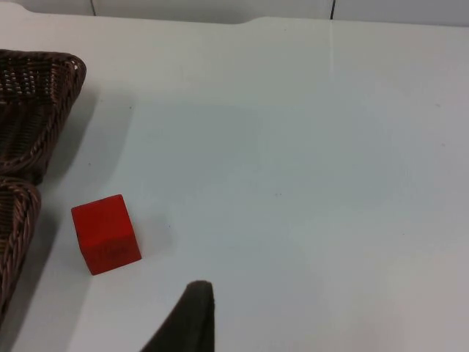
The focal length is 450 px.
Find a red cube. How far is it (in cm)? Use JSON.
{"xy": [106, 233], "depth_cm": 39.8}
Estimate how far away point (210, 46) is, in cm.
67.5
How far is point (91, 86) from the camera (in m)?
0.611
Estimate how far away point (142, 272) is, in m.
0.427
